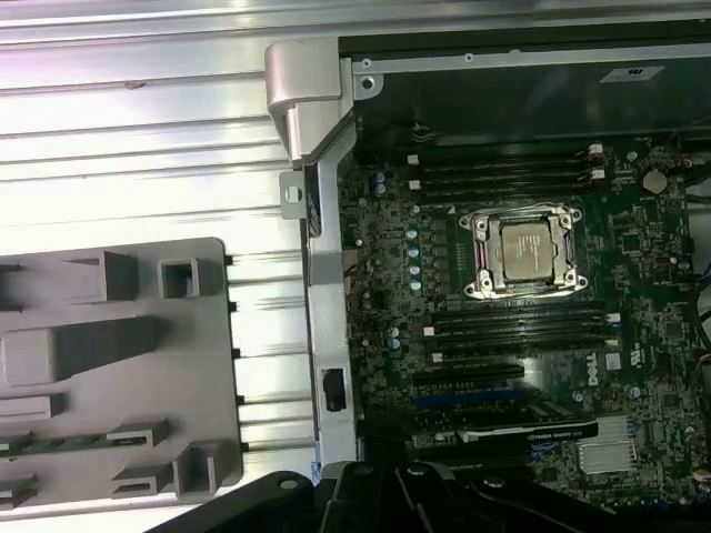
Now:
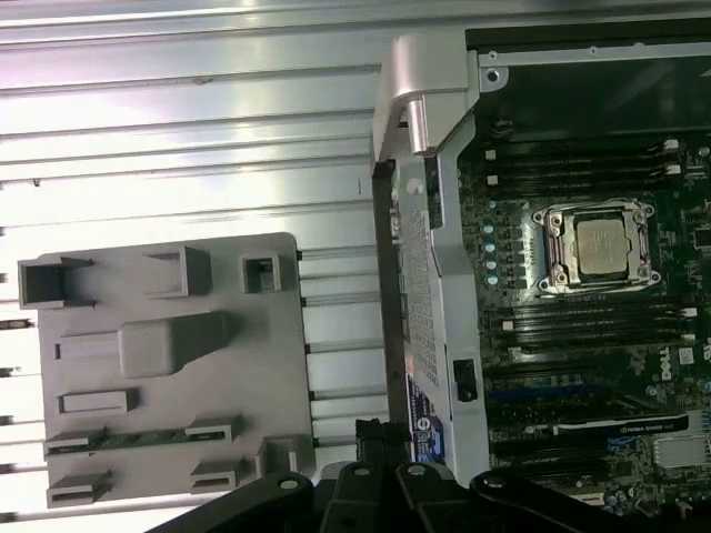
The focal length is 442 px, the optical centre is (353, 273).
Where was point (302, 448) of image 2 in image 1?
[226, 453]
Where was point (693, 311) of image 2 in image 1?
[617, 316]
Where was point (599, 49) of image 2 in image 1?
[475, 56]
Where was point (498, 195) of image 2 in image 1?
[422, 200]
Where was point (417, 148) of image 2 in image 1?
[294, 156]
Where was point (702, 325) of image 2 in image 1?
[629, 331]
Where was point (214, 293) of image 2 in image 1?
[141, 298]
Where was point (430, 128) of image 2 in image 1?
[303, 136]
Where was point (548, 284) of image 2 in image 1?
[473, 289]
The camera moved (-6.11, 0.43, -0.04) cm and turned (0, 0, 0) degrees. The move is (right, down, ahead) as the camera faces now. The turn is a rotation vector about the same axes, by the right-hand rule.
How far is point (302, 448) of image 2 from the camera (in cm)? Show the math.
In image 1: (226, 453)
Lens distortion: small
Corrected for the turn = (226, 453) rotated by (0, 0, 0) degrees = (226, 453)
Disparity in x = 226 − 302 = -76 px
Pixels from centre = 226 − 353 = -127 px
Depth = (focal length × move right − pixels from centre × move ahead) ÷ disparity = (442 × (-6.11) − (-127) × (-0.04)) ÷ (-76) = (-2700.62 − 5.08) ÷ (-76) = -2705.7 ÷ (-76) = 35.6 cm
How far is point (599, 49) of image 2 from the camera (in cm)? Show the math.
In image 1: (475, 56)
Lens distortion: small
Corrected for the turn = (475, 56) rotated by (0, 0, 0) degrees = (475, 56)
Disparity in x = 475 − 599 = -124 px
Pixels from centre = 475 − 353 = 122 px
Depth = (focal length × move right − pixels from centre × move ahead) ÷ disparity = (442 × (-6.11) − 122 × (-0.04)) ÷ (-124) = (-2700.62 − (-4.88)) ÷ (-124) = -2695.74 ÷ (-124) = 21.7 cm
